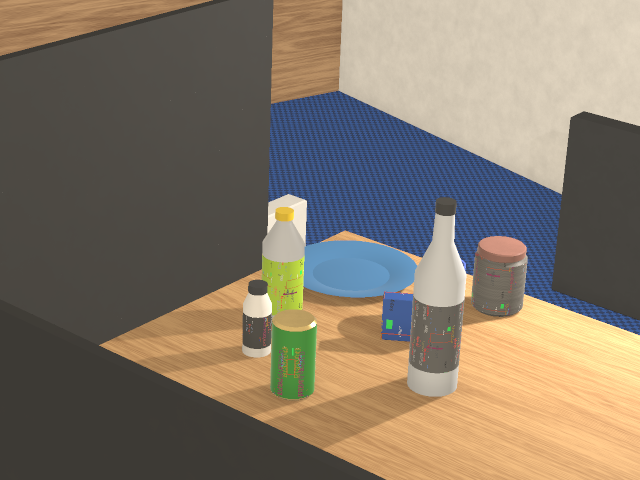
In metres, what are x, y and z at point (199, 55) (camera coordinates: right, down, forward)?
(-0.213, -0.326, 2.638)

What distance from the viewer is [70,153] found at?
2458 millimetres

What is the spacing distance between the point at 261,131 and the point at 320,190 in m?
2.59

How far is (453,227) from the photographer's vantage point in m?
2.16

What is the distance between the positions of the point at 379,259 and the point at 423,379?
0.47 metres

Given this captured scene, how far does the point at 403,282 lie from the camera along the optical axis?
8.417 ft

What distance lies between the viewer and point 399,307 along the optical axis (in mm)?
2372

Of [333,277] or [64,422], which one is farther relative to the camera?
[333,277]

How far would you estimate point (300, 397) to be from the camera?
2.21 meters

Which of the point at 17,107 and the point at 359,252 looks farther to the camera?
the point at 359,252

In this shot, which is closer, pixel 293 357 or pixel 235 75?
pixel 293 357

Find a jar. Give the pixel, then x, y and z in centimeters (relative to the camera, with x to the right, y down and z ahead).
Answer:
[499,276], at (29.4, 6.0, 245.2)

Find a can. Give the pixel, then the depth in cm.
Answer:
(293, 354), 217.4 cm

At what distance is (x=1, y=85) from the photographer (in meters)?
2.30

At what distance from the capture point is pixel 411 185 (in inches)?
216.61

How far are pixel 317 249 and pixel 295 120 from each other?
346.9cm

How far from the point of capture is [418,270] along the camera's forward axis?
2.19m

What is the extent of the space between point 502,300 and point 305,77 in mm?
3975

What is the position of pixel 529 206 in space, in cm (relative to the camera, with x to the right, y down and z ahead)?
(75.1, -12.0, 535.9)
